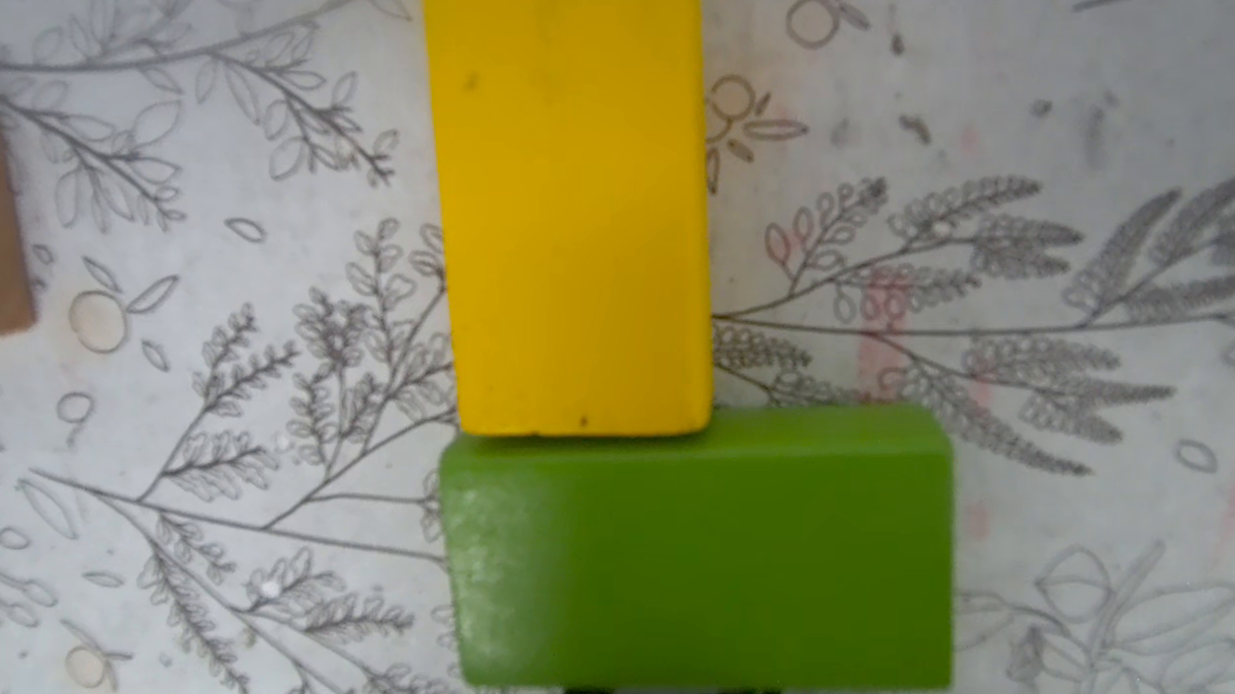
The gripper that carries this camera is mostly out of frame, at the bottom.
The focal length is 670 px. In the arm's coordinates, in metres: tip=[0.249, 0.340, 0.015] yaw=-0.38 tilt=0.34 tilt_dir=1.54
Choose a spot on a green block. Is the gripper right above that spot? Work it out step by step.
Green block: at (739, 557)
Where the gripper would land: (673, 679)
Offset right in the image ≈ 0.009 m
Offset up in the image ≈ 0.026 m
Image right, in the arm's axes = (cos(yaw), sin(yaw)) = (cos(-0.38), sin(-0.38)) = (0.929, -0.371)
Image up, in the arm's axes = (-sin(yaw), cos(yaw)) = (0.371, 0.929)
Move = offset right × image right + offset up × image up = 0.009 × (0.929, -0.371) + 0.026 × (0.371, 0.929) = (0.018, 0.021) m
New position = tip + move = (0.249, 0.340) + (0.018, 0.021) = (0.267, 0.361) m
Distance to move = √(0.018² + 0.021²) = 0.028 m
Lined up (within 0.02 m)? 0.028 ≥ 0.02, so no
